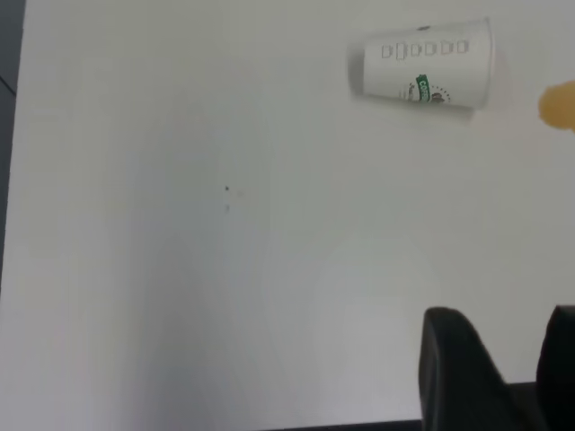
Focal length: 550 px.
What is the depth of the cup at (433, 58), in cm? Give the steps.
Real size ≈ 12.3 cm
Edges: (362, 51), (493, 64)
Size in pixels = √((493 - 362)² + (64 - 51)²) = 132 px
Depth = focal length × real size / size in pixels = 550 × 12.3 / 132 = 51.2 cm
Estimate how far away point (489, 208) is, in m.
0.555
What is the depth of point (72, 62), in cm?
60.1
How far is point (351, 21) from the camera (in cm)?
61.6
